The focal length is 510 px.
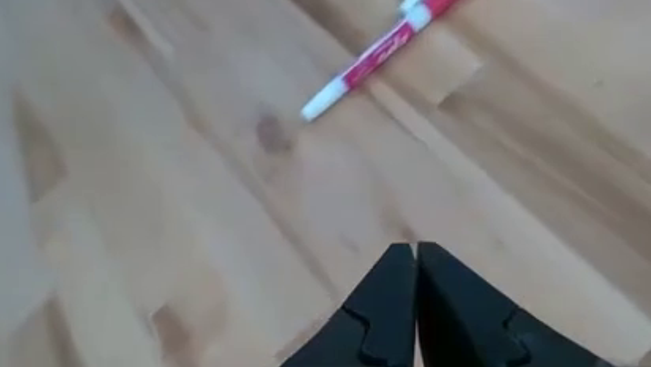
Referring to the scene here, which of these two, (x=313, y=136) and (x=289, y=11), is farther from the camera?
(x=289, y=11)

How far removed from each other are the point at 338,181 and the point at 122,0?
25.3cm

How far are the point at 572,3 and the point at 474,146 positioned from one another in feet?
0.308

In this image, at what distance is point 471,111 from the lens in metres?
0.253

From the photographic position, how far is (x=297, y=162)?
282 millimetres

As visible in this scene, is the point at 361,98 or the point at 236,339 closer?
the point at 236,339

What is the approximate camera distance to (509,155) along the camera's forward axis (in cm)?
23.7

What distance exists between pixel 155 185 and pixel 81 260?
0.061m

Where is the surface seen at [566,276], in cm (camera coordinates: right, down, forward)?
(10.1, 3.9, 20.7)

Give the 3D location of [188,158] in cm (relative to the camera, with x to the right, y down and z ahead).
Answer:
(-8.1, -1.5, 31.3)

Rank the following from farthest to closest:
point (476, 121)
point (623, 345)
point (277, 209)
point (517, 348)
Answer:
point (277, 209) → point (476, 121) → point (623, 345) → point (517, 348)

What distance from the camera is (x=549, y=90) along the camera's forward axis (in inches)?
9.50

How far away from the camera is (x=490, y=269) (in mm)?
220

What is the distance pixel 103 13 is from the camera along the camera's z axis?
405 millimetres

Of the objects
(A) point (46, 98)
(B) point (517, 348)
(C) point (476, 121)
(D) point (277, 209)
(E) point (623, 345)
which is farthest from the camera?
(A) point (46, 98)

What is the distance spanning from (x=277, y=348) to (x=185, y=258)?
0.076 meters

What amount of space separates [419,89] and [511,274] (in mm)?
109

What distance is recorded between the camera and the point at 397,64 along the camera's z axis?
282 millimetres

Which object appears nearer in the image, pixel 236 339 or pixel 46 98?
pixel 236 339

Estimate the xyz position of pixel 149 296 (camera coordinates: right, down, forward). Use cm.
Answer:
(-9.4, 6.1, 28.5)

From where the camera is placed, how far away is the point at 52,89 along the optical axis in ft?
1.280

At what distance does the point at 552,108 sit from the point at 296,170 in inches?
5.30

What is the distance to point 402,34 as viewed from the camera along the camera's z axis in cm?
28.1
